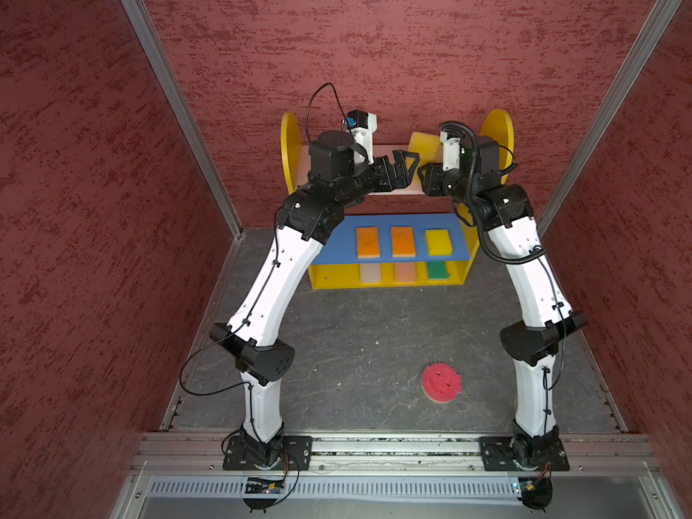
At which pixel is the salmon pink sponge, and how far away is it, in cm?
(405, 272), 105.9 cm
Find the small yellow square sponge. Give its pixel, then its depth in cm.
(437, 244), 97.1 cm
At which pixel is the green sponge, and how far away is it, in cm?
(437, 269), 107.9 cm
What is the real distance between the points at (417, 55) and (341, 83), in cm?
20.7
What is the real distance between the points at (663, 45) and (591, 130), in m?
0.231
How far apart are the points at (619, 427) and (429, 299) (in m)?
0.596
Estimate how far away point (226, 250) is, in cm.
121.0
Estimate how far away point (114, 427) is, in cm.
68.2
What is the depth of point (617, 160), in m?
0.890
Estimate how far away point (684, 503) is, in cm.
68.3
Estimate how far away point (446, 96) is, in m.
0.874
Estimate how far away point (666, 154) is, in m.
0.734
